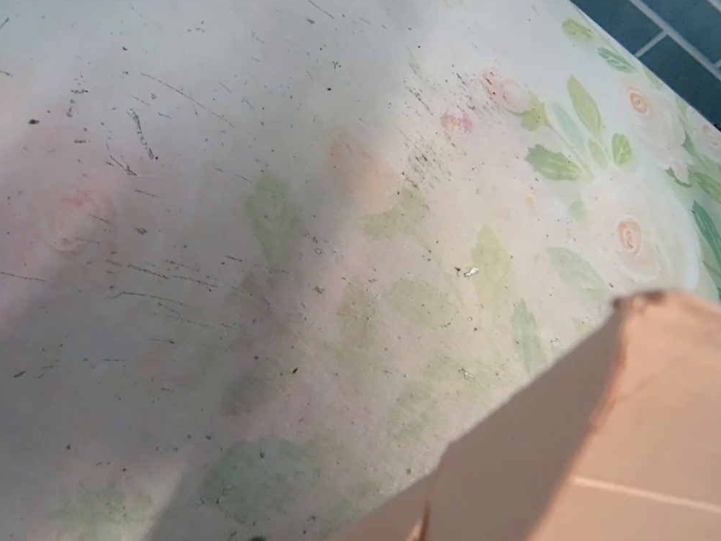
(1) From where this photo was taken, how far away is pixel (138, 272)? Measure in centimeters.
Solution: About 21.1 cm.
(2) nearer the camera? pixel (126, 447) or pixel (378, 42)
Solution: Pixel (126, 447).
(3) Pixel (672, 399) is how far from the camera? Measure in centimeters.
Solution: About 6.7 cm.
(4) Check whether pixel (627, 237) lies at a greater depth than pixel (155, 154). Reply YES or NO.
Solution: YES.
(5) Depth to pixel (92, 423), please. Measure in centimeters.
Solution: About 18.3 cm.
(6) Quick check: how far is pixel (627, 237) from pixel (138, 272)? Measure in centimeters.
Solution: About 34.5 cm.
